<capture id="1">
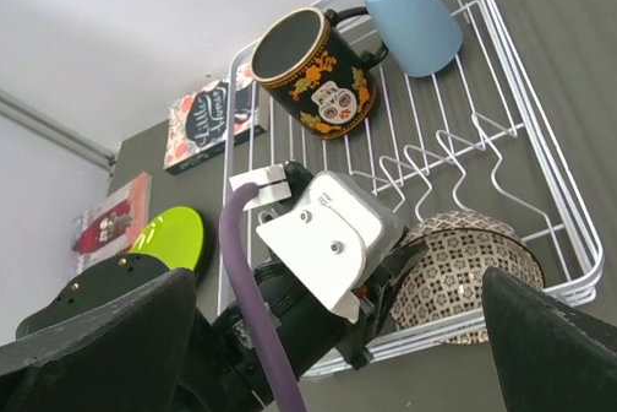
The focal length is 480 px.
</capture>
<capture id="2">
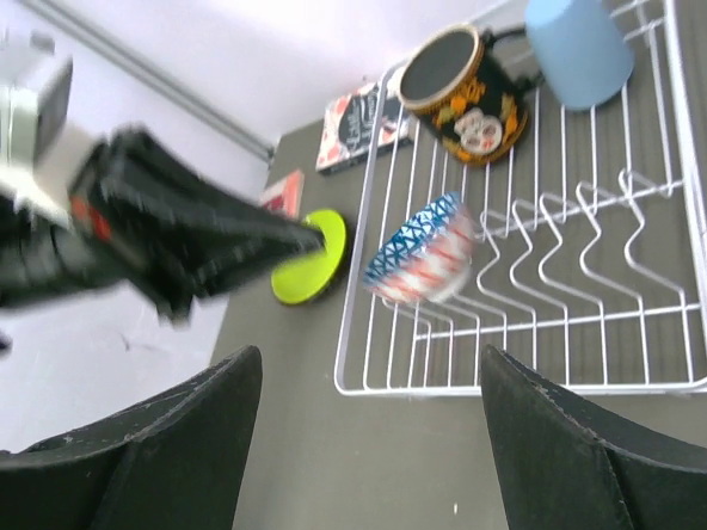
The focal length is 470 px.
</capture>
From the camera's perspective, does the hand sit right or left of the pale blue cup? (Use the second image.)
Left

